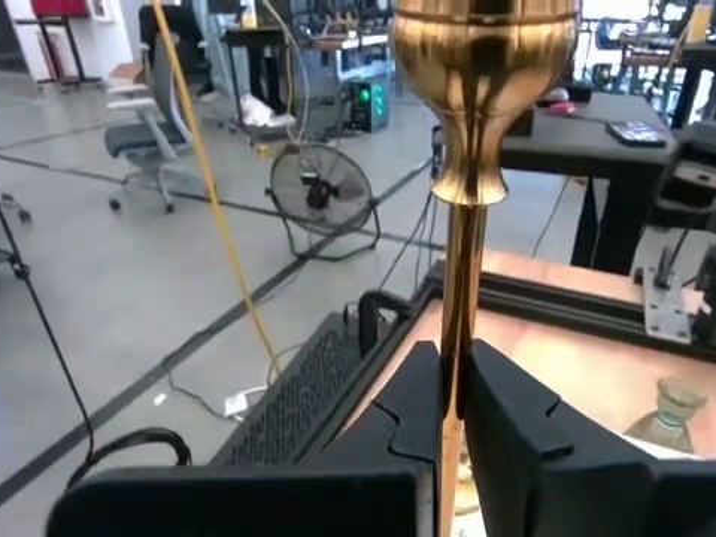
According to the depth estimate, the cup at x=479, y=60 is 7 cm from the camera.
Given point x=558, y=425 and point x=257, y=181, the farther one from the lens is point x=257, y=181.
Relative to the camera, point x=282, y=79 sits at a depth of 437 cm.
